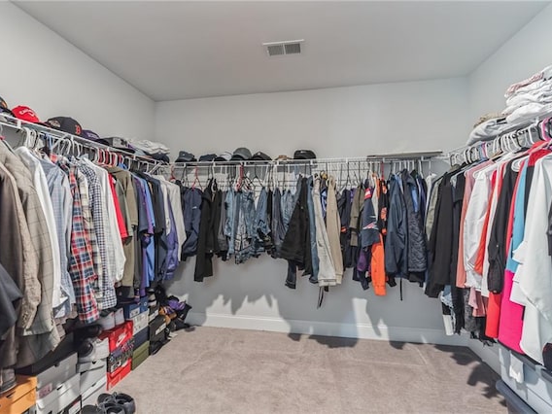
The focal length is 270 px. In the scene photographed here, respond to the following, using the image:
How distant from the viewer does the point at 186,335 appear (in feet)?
9.09

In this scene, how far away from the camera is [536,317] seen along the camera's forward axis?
1.12m

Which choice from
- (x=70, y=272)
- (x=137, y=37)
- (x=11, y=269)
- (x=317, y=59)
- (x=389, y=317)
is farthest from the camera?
(x=389, y=317)

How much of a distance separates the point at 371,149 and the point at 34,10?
297 centimetres

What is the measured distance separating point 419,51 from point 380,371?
2.66m

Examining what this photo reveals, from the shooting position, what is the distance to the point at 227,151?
3130 mm

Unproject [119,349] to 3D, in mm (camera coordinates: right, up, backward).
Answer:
(-1205, -1089, -2003)

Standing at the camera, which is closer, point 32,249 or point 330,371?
point 32,249

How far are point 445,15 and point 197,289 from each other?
3.30m

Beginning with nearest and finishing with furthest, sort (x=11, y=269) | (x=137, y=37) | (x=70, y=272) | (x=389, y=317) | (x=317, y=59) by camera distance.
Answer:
(x=11, y=269) < (x=70, y=272) < (x=137, y=37) < (x=317, y=59) < (x=389, y=317)

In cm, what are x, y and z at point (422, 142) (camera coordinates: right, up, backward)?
(149, 66, -284)

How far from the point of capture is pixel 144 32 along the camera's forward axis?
1976mm

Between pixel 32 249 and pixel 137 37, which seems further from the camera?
pixel 137 37

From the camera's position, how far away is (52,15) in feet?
5.86

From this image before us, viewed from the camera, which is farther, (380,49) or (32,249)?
(380,49)

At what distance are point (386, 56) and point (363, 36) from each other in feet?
1.35

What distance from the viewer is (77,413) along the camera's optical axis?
1.64 meters

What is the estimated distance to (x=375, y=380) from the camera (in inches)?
83.0

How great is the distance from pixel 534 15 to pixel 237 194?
2.61 meters

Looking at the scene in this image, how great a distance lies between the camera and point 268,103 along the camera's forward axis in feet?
10.0

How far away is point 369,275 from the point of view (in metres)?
2.41

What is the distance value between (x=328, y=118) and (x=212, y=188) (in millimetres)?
1477

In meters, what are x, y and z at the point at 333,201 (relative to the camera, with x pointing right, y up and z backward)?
(0.52, 0.05, -2.49)
